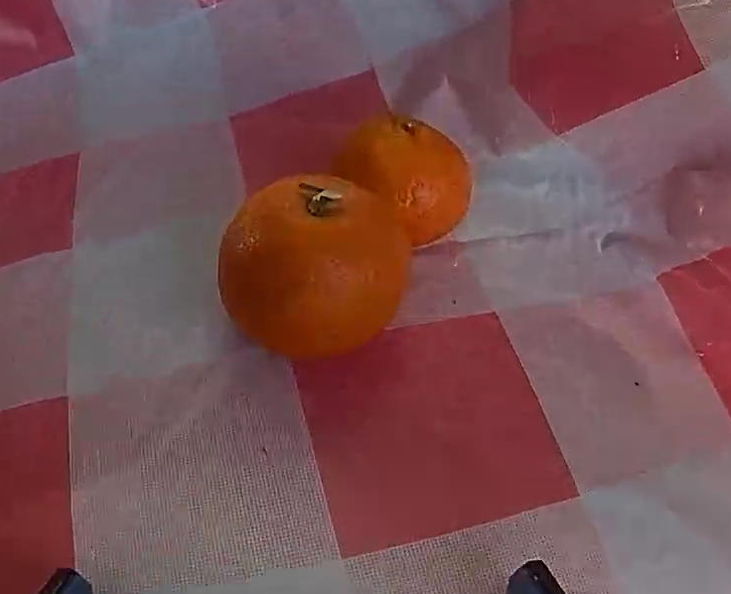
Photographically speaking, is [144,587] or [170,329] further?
[170,329]

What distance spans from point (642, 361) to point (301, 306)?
9.4cm

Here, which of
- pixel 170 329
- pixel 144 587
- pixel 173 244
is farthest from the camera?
pixel 173 244

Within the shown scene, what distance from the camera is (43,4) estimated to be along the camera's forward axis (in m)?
0.205

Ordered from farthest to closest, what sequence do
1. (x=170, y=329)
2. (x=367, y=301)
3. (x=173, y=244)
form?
(x=173, y=244), (x=170, y=329), (x=367, y=301)

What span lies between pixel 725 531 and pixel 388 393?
0.302 ft

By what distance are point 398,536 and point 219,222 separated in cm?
10.8

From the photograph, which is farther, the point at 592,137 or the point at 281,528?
the point at 592,137

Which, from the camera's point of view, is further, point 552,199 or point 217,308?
point 552,199

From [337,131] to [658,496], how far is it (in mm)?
154

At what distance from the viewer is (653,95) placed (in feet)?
0.445

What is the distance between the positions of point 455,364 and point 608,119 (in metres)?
0.079

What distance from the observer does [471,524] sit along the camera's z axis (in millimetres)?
123

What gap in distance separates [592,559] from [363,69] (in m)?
0.176

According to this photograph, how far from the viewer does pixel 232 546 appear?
0.116 m

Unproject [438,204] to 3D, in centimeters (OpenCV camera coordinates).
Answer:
(1.9, -2.5, 16.1)

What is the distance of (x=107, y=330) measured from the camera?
0.152 m

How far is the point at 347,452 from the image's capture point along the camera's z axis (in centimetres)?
13.3

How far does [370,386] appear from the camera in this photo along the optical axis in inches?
5.70

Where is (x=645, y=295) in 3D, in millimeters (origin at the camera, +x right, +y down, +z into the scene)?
(83, -3, 170)

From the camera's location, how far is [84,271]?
16.6cm

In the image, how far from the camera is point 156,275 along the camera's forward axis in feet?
0.544

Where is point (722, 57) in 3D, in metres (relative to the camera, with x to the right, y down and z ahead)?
(0.083, -0.059, 0.117)
